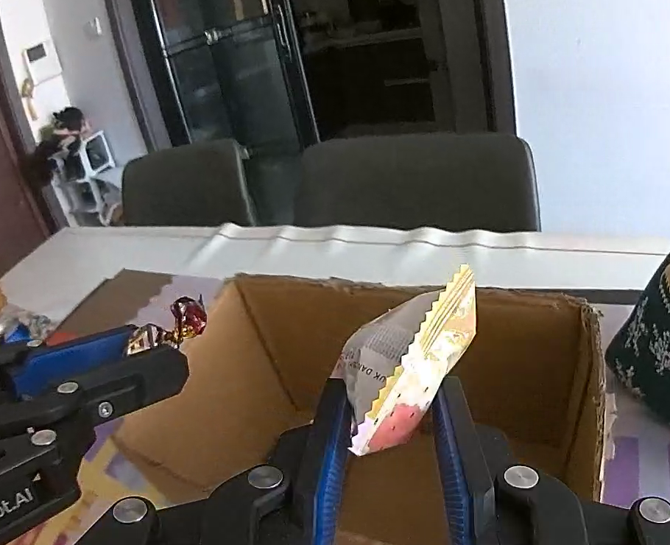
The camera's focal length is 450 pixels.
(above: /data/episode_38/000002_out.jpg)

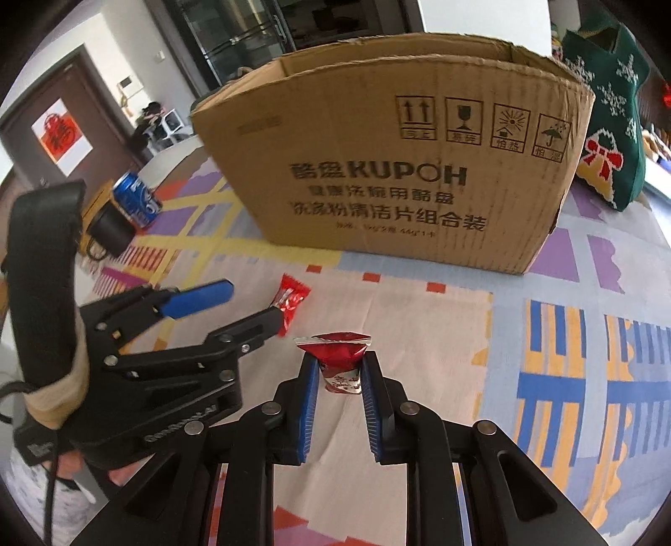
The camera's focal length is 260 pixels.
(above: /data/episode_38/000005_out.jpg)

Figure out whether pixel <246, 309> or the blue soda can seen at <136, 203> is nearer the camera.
Looks like pixel <246, 309>.

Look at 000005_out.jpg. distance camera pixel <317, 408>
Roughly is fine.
Maybe 0.16 m.

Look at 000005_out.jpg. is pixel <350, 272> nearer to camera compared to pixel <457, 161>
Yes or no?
No.

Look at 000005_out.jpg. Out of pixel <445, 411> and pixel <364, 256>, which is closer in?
That's pixel <445, 411>.

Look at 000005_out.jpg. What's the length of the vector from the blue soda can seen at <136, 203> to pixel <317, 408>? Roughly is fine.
roughly 0.46 m

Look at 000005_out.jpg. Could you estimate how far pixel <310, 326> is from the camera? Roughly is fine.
Close to 0.19 m.

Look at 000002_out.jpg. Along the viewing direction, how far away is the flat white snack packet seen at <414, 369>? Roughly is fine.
0.10 m or so.

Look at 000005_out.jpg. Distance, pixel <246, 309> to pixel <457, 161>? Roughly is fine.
I'd say 0.20 m.

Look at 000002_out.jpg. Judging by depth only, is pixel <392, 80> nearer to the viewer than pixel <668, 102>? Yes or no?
No.

